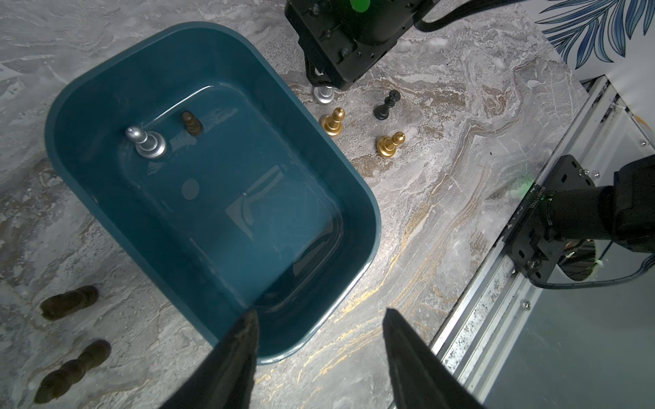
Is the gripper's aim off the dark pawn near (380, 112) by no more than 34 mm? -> No.
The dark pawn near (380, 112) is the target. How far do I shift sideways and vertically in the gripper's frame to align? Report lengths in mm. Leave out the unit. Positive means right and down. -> 71, -44
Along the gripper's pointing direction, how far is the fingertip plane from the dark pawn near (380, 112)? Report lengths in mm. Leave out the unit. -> 229
